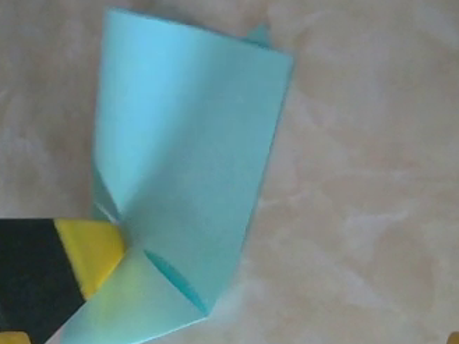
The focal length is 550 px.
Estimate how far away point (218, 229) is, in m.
0.213
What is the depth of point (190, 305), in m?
0.225
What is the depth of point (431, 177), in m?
0.154
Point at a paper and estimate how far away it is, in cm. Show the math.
Position in the image: (190, 98)
Endpoints: (158, 336), (200, 30)
Span in pixels = √((200 - 158)² + (336 - 30)²) = 309 px
Physical span ≈ 13.1 cm
Depth = focal length × physical span / span in pixels = 550 × 13.1 / 309 = 23.3 cm
